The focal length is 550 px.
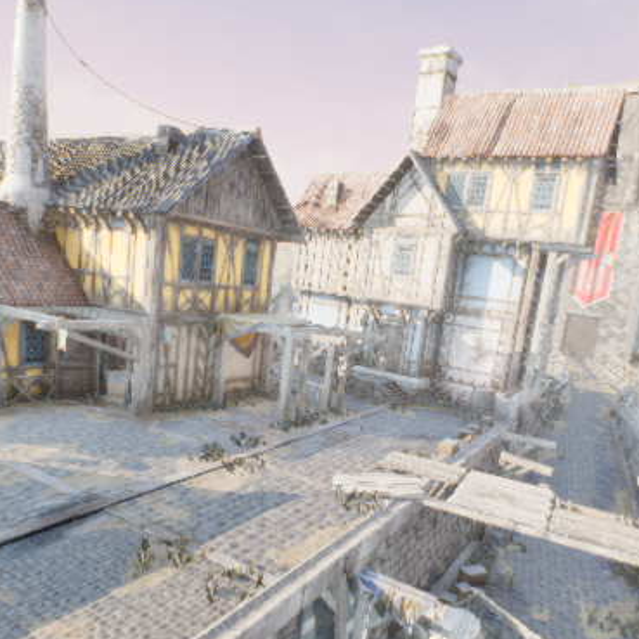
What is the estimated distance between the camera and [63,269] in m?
17.7

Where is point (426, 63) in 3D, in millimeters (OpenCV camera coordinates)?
(4654, -10948, 25434)

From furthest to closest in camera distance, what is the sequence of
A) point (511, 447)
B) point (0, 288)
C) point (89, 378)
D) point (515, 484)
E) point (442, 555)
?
1. point (511, 447)
2. point (89, 378)
3. point (0, 288)
4. point (442, 555)
5. point (515, 484)

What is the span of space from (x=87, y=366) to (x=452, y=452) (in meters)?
11.5

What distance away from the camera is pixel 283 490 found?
39.0 feet

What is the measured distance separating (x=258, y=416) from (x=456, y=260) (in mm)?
10673

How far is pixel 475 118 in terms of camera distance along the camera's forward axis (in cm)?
2360

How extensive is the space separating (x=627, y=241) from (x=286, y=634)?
52958 millimetres

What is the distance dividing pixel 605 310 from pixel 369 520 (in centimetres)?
4864

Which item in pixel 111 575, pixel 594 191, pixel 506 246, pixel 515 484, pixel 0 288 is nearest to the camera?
pixel 111 575

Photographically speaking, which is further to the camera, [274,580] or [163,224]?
[163,224]

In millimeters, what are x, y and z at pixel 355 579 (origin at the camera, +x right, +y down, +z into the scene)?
(695, 4988, 10118)

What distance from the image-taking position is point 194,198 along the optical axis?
55.4 feet

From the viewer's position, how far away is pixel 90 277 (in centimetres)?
1761

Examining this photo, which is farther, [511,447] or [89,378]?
[511,447]

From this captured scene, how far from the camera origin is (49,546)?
28.0 feet

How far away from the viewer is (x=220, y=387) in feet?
61.4

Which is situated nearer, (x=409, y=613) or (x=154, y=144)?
(x=409, y=613)

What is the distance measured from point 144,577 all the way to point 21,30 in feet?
55.2

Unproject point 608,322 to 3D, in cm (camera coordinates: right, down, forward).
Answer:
(2682, 54, 5171)

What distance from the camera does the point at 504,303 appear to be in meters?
22.4

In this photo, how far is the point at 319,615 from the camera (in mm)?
8937

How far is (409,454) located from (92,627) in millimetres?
9615
